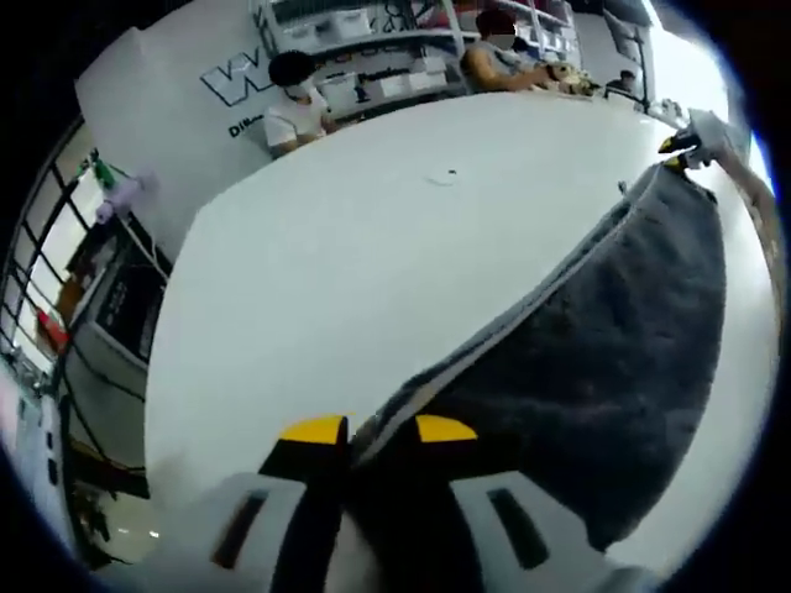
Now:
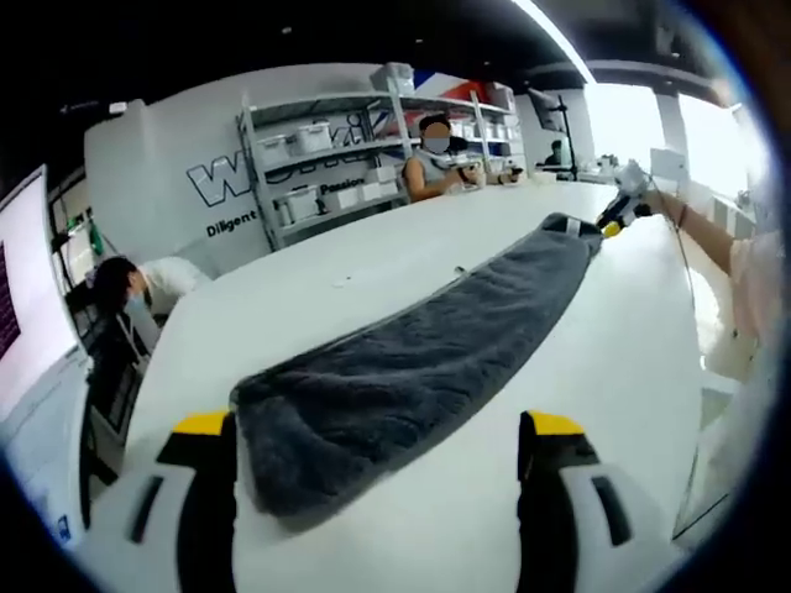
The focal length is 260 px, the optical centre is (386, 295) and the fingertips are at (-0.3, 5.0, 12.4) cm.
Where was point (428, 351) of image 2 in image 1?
[652, 345]
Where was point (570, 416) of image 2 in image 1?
out of view
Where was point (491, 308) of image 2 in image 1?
[680, 278]
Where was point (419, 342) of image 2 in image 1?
[637, 328]
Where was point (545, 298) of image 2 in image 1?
[715, 280]
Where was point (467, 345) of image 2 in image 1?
[681, 339]
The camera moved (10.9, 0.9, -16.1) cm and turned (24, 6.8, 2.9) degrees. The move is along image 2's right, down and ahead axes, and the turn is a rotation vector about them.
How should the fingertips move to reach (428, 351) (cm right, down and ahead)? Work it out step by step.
In image 1: (652, 345)
Lens distortion: too large to triangulate
Depth ≈ 24.9 cm
Right of the camera ≈ 4.1 cm
Down from the camera ≈ 5.5 cm
Offset = (right, down, depth) − fingertips = (4.1, 5.5, 24.9) − (-0.3, 5.0, 12.4) = (4.4, 0.5, 12.5) cm
Between the fingers? no
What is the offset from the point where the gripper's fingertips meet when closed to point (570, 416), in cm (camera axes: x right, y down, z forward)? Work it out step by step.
In image 1: out of view, so can't triangulate
Depth ≈ 15.3 cm
Right of the camera ≈ 14.9 cm
Down from the camera ≈ 9.8 cm
Offset = (right, down, depth) − fingertips = (14.9, 9.8, 15.3) − (-0.3, 5.0, 12.4) = (15.2, 4.8, 2.9) cm
Between the fingers? no
